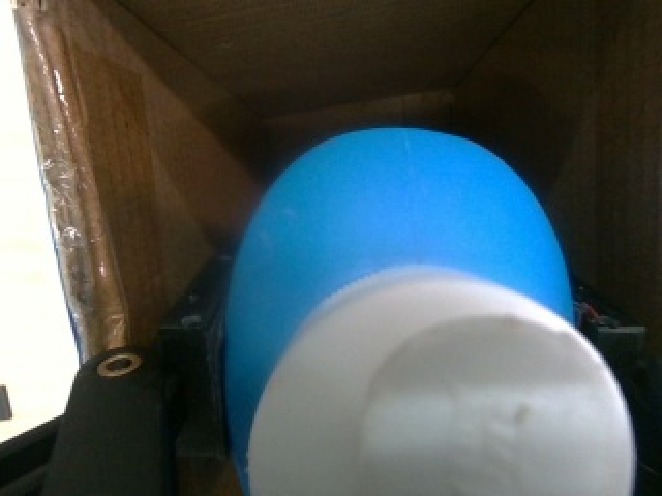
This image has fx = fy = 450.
What's the distance from my viewpoint to the point at x=636, y=176?
Answer: around 7.9 centimeters
For this image, determine the depth of the point at x=625, y=240.
Answer: around 7.8 centimeters
Judging from the image, how far is the point at x=435, y=34 from the point at x=164, y=112?
Answer: around 8.2 centimeters
Could you check if the point at x=156, y=195 is closer to the camera than 10 centimeters? Answer yes or no.
Answer: yes
Judging from the image, how far is the point at x=147, y=288 from the point at x=139, y=399?
Answer: around 2.0 centimeters
Range to the point at x=435, y=34?
Answer: around 13.2 centimeters
What's the spatial distance between the point at x=636, y=176 and the point at x=625, y=240?
Answer: around 1.2 centimeters
